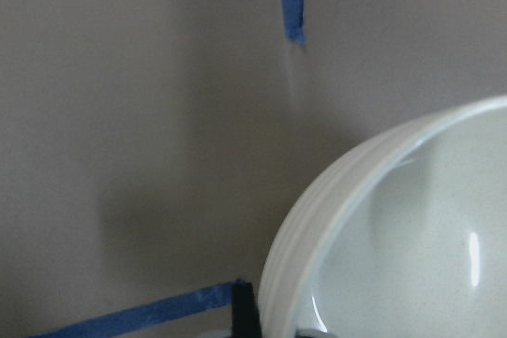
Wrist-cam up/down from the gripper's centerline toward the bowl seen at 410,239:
up
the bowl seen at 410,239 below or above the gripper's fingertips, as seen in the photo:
above
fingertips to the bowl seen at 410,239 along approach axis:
2.3 cm
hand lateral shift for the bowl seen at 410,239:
right by 6.4 cm
